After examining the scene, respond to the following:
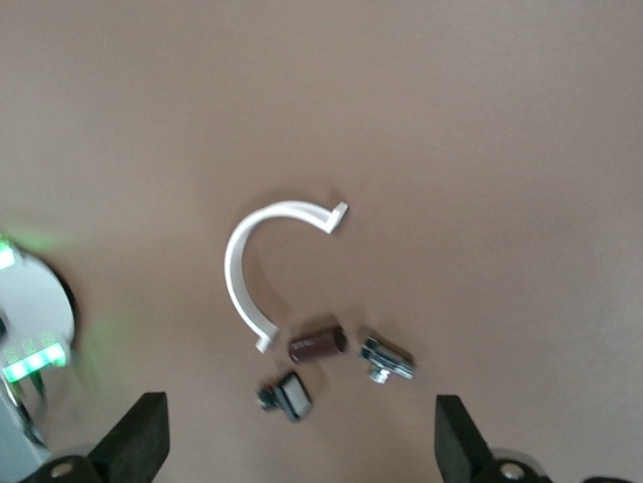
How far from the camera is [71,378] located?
27.69 inches

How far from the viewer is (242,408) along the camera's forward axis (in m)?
0.588

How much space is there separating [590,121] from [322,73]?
232 mm

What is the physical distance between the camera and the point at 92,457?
0.116 metres

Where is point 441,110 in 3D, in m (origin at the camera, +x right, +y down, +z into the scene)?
(0.104, -0.114, 0.393)

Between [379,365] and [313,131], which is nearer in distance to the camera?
[313,131]

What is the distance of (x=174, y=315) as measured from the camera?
1.913ft

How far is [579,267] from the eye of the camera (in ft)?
1.275

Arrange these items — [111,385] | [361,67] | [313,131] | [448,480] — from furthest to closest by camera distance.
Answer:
[111,385], [313,131], [361,67], [448,480]

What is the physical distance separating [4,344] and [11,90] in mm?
321

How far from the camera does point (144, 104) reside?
0.505 m

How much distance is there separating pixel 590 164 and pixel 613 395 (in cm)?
21.7

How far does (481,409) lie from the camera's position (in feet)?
1.520

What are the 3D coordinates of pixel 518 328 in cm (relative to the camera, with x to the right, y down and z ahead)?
(18.7, 8.2, 42.4)

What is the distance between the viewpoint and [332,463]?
1.839ft

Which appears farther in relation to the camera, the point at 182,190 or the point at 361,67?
the point at 182,190

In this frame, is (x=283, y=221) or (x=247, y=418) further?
(x=247, y=418)

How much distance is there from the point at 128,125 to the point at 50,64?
123mm

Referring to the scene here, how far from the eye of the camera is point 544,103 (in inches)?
14.28

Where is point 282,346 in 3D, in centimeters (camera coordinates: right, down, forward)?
(-4.6, 12.4, 53.4)

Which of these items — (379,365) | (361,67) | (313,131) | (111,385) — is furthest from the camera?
(111,385)

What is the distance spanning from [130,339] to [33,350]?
13.3cm

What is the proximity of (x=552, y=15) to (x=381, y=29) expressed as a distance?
0.441 feet
